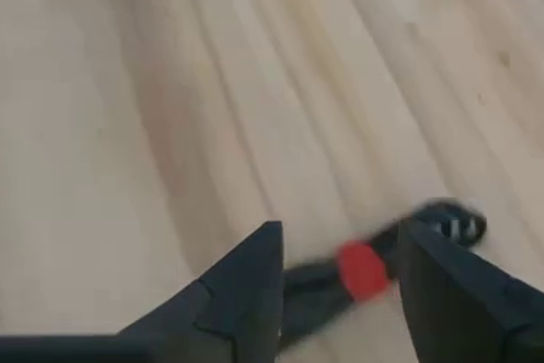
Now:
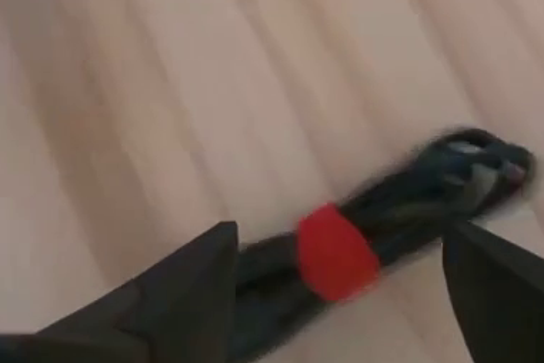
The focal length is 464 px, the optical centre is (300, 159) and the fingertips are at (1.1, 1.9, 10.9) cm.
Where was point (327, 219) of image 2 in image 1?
[358, 249]
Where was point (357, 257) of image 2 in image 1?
[375, 268]
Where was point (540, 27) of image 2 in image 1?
[493, 143]
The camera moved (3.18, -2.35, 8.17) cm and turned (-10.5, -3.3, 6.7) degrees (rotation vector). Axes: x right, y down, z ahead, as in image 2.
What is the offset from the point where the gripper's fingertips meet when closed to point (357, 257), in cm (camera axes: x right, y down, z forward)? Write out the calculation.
Match in image 1: (375, 268)
Lens distortion: small
Corrected for the turn = (375, 268) rotated by (10.5, 3.3, -6.7) degrees = (408, 171)
Disparity in y = 171 − 257 = -86 px
Pixels from centre = 171 − 159 = 12 px
Depth = (focal length × move down − pixels from centre × move ahead) ÷ disparity = (464 × (-2.35) − 12 × 8.17) ÷ (-86) = (-1090.4 − 98.04) ÷ (-86) = -1188.44 ÷ (-86) = 13.8 cm
Right of the camera = (x − centre x) × depth ÷ focal length = (357 − 300) × 13.8 ÷ 464 = 1.7 cm
Down from the camera = (y − centre y) × depth ÷ focal length = (257 − 159) × 13.8 ÷ 464 = 2.9 cm
From the fingertips = (right, down, depth) − fingertips = (1.7, 2.9, 13.8) − (1.1, 1.9, 10.9) = (0.6, 1.0, 2.9) cm
Would closing now pinch that exact spot? no
